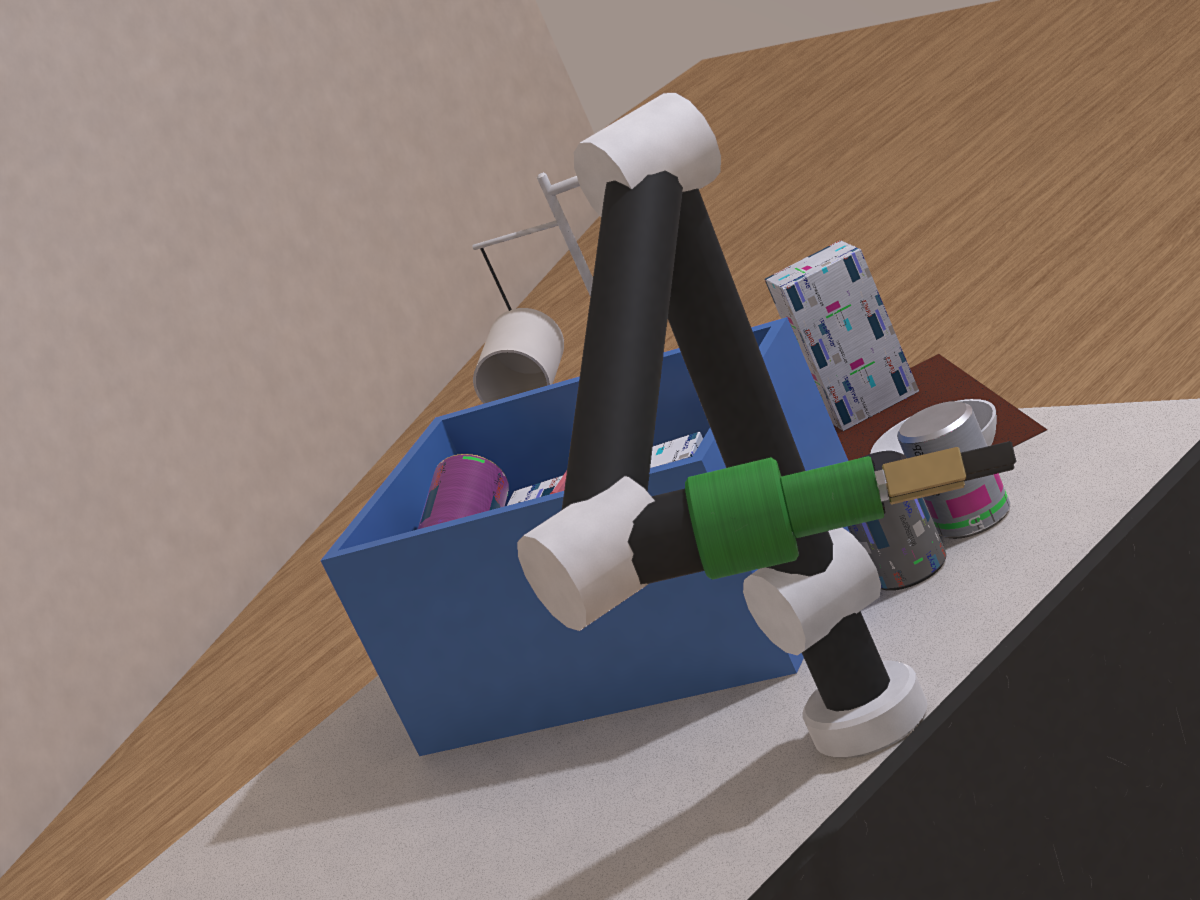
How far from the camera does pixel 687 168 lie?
6.602 ft

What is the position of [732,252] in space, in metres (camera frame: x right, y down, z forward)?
(0.337, -0.503, 6.829)

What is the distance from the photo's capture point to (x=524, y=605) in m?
2.438

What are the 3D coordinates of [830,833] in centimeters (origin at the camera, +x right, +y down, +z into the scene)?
(16.2, 26.9, 188.6)

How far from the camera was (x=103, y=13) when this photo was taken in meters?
5.937

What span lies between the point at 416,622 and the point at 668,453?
28.9cm

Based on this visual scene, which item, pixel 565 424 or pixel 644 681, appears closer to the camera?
pixel 644 681

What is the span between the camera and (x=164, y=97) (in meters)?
6.063

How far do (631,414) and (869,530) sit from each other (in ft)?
1.941

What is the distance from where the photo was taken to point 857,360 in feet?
9.336

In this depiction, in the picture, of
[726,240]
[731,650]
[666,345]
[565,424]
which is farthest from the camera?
[726,240]

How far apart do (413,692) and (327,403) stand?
12.724 ft

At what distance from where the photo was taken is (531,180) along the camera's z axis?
7.409 m

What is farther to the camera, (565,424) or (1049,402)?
(1049,402)

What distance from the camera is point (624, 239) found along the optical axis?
196.4 centimetres

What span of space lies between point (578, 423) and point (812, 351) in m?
0.968

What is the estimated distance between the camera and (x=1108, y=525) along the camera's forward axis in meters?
2.391
